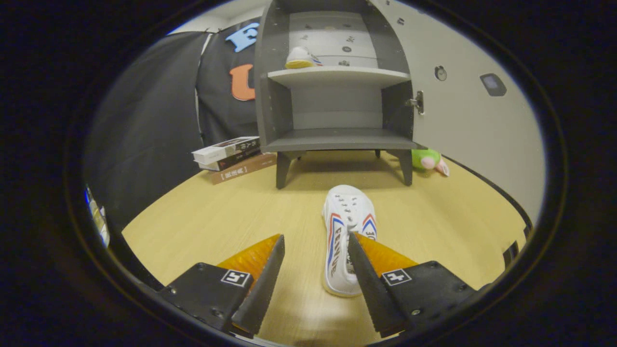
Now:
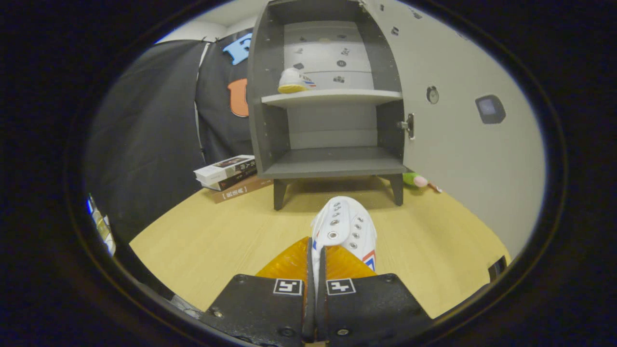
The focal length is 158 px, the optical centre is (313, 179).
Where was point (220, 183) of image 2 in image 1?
[218, 162]
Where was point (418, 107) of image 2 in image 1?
[427, 85]
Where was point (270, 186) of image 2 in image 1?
[271, 166]
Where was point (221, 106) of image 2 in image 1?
[223, 91]
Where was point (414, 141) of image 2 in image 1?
[424, 117]
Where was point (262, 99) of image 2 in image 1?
[268, 74]
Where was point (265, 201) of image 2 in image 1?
[266, 182]
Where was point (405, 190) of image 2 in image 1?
[412, 170]
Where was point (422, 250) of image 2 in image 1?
[437, 230]
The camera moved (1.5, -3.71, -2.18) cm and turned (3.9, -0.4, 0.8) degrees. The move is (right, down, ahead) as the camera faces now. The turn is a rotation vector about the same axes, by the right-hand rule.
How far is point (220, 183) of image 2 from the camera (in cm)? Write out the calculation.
In image 1: (218, 162)
Lens distortion: too large to triangulate
Depth by eye ≈ 44.0 cm
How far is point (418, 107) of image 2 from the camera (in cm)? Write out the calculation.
In image 1: (427, 85)
Lens distortion: too large to triangulate
Depth by eye ≈ 21.4 cm
